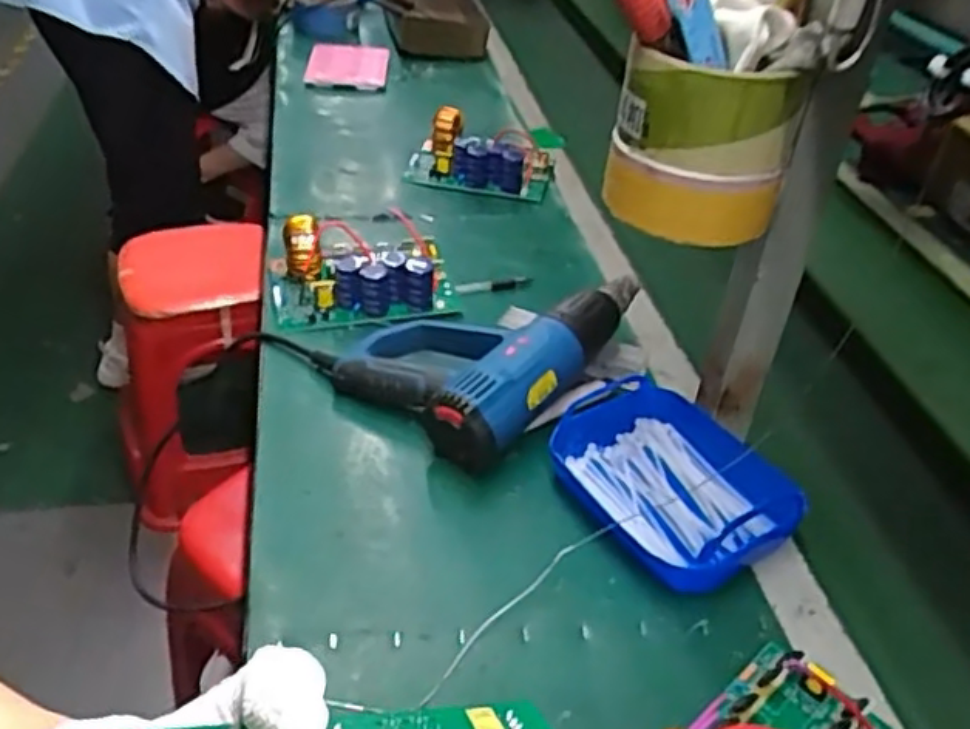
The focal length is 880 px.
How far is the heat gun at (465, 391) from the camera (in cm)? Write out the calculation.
Opposite edges: (330, 371), (627, 308)
Physical size ≈ 29.4 cm
Size in the image = sqrt((627 - 330)^2 + (371 - 308)^2) = 304 px
Depth = focal length * physical size / size in the image = 880 * 29.4 / 304 = 85.1 cm
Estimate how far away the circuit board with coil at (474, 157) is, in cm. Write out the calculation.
Opposite edges: (417, 150), (553, 180)
Physical size ≈ 19.8 cm
Size in the image = sqrt((553 - 417)^2 + (180 - 150)^2) = 139 px
Depth = focal length * physical size / size in the image = 880 * 19.8 / 139 = 125.4 cm
